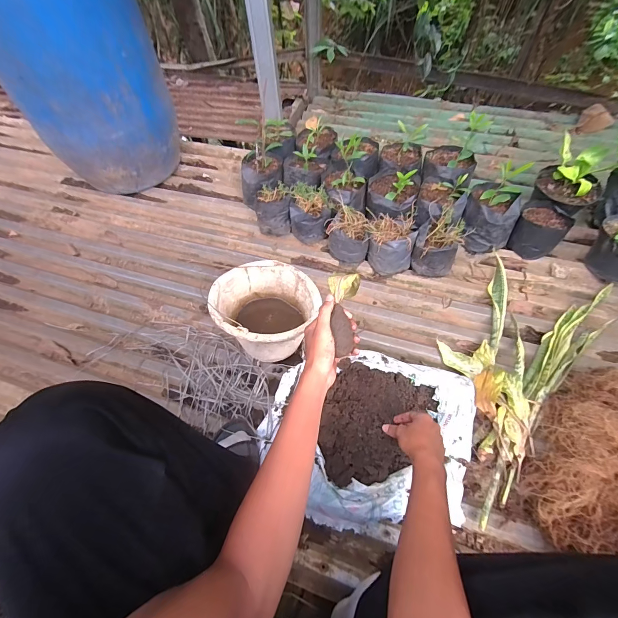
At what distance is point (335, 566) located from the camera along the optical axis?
0.581 meters

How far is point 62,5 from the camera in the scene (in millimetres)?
788

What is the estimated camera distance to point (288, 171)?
40.15 inches

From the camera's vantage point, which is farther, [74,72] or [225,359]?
[74,72]

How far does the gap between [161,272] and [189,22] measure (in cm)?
159.1

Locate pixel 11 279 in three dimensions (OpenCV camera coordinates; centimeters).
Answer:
(-94.0, -9.3, 100.7)

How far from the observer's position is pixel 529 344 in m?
0.799

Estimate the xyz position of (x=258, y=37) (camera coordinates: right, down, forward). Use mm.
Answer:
(-157, -852, 998)

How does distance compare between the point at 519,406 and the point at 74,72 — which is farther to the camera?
the point at 74,72

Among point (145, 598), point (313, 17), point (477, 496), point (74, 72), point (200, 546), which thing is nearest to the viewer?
point (145, 598)

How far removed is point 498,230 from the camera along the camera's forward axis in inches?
35.58

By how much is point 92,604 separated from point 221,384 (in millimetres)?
499

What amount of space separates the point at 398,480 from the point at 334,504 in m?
0.125

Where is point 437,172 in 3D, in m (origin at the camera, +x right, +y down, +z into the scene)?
(0.388, -0.413, 0.964)

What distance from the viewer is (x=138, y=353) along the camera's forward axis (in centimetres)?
85.2

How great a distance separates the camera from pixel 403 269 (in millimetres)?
937

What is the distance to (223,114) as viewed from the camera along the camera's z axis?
151.6 cm

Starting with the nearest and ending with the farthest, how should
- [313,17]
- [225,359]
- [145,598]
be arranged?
[145,598]
[225,359]
[313,17]

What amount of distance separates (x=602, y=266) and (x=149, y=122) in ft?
4.665

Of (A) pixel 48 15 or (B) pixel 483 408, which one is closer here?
(B) pixel 483 408

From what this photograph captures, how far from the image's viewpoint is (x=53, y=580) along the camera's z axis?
0.256 m

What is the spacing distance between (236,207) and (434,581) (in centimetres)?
112.5

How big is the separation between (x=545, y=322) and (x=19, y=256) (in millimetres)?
1617
